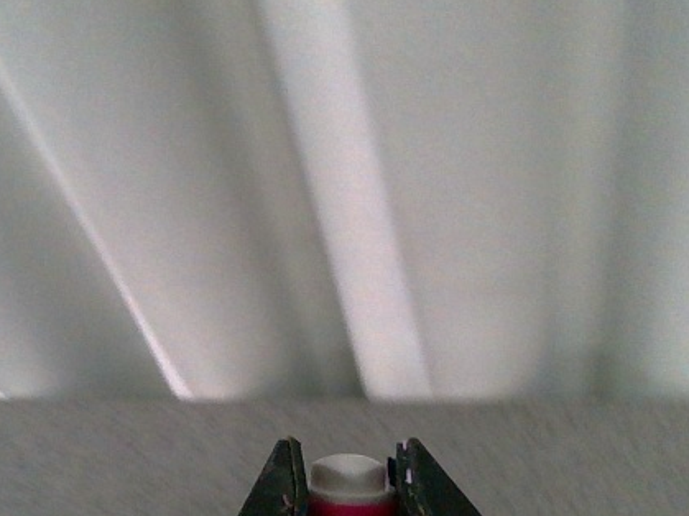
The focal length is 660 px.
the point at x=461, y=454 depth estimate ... 13 in
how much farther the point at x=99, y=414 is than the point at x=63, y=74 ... 6 in
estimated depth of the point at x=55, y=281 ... 17 in
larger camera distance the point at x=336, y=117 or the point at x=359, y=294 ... the point at x=359, y=294
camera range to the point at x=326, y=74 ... 10 in
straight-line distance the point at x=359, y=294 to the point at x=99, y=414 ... 8 in
